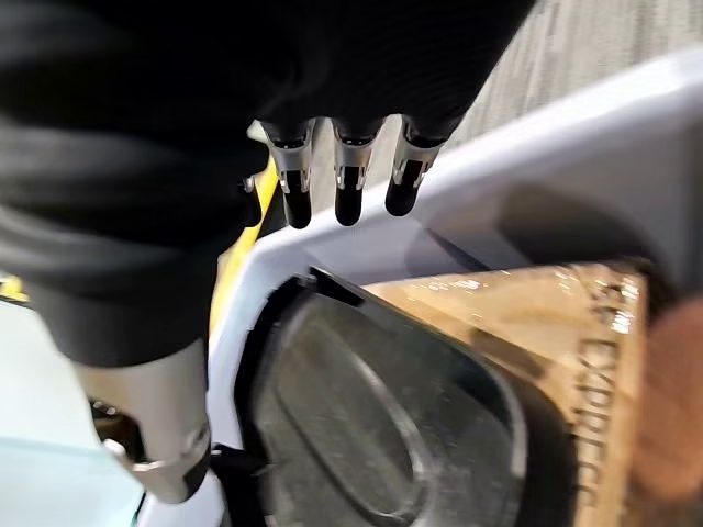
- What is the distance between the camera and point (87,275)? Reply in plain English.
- 5.4cm from the camera.
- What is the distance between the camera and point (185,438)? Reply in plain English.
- 8.9cm from the camera.
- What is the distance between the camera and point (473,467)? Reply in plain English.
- 11.7cm from the camera.
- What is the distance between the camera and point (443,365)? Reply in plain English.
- 13.7cm from the camera.
